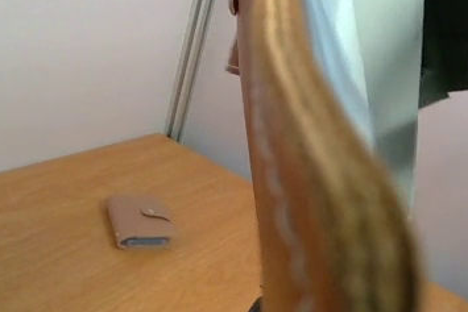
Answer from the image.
the small taupe wallet at [139, 217] span across - 7.9 centimetres
